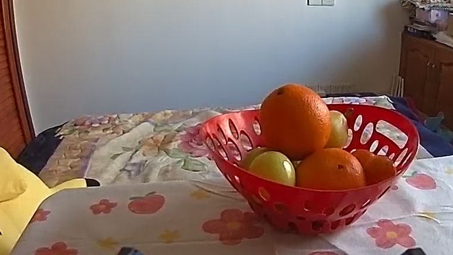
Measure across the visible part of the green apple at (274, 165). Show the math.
Actual size ≈ 4.3 cm
Edges: (254, 159), (295, 173)
Size in pixels = √((295 − 254)² + (173 − 159)²) = 43 px
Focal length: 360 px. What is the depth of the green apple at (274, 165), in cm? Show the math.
Distance from the camera = focal length × actual size ÷ size in pixels = 360 × 4.3 ÷ 43 = 36.0 cm
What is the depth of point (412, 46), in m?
2.174
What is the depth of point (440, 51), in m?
1.892
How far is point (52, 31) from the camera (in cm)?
182.7
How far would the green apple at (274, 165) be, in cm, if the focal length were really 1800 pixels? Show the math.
Distance from the camera = focal length × actual size ÷ size in pixels = 1800 × 4.3 ÷ 43 = 180.0 cm
